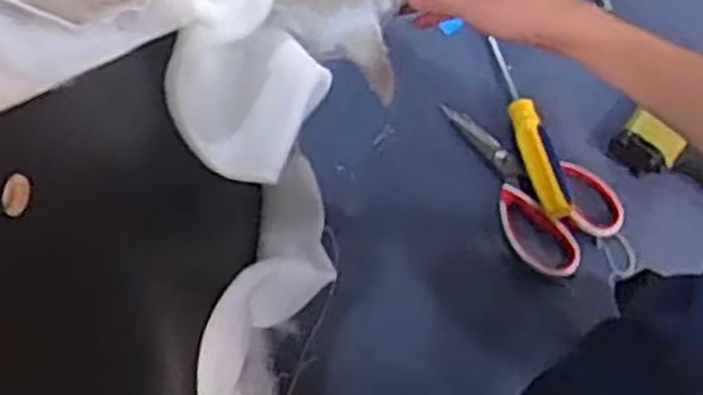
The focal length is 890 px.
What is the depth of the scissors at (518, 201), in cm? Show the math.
Opposite edges: (442, 107), (630, 256)
Physical size across the line of sight ≈ 22.2 cm
Apparent size = √((630 − 442)² + (256 − 107)²) = 240 px
Distance from the camera = focal length × physical size / apparent size = 890 × 22.2 / 240 = 82.3 cm
